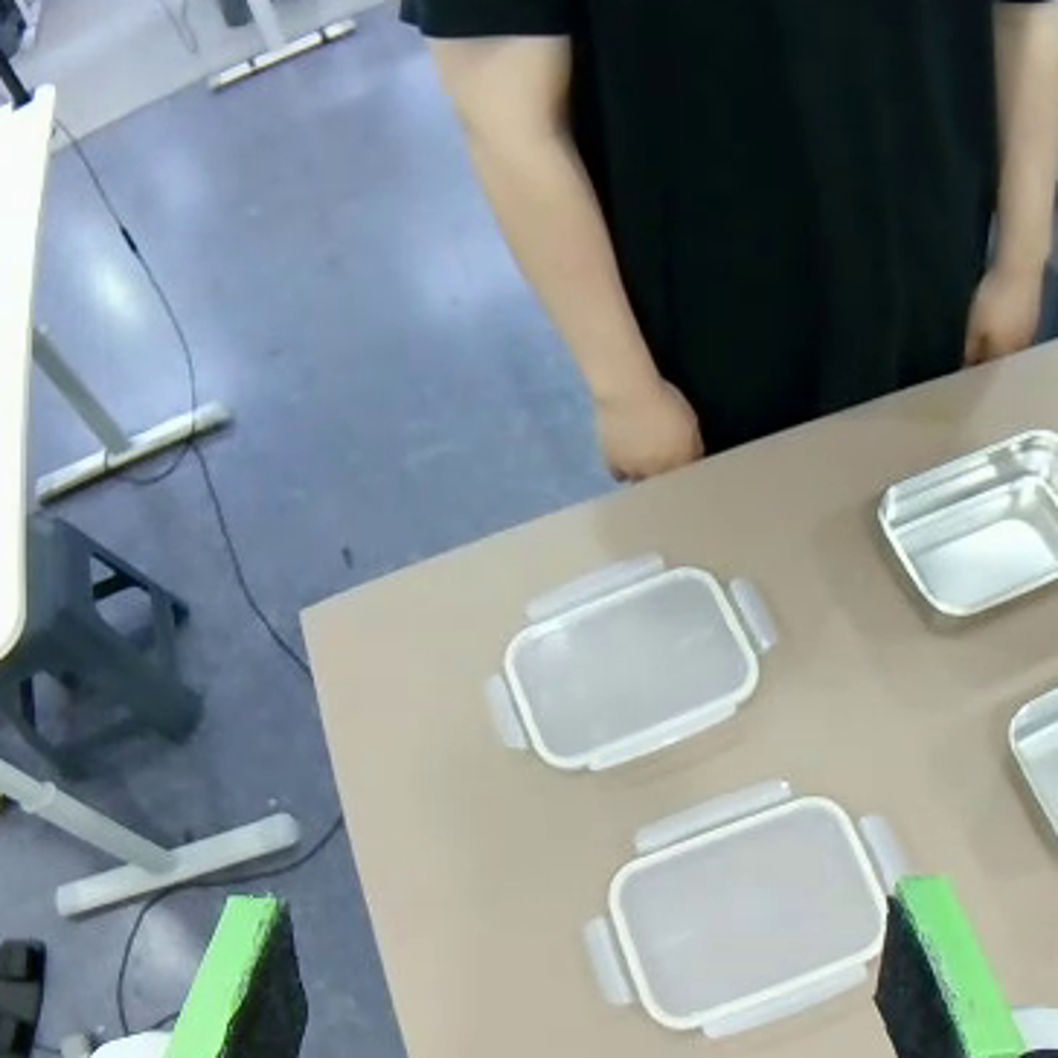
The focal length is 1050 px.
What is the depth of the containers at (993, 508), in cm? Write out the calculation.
Physical size ≈ 12.3 cm
Edges: (970, 454), (1029, 590)
Apparent size = √((1029 − 970)² + (590 − 454)²) = 148 px
Distance from the camera = focal length × physical size / apparent size = 1050 × 12.3 / 148 = 87.3 cm
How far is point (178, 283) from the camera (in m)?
2.476
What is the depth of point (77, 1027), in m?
1.659
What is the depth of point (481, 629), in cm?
87.0
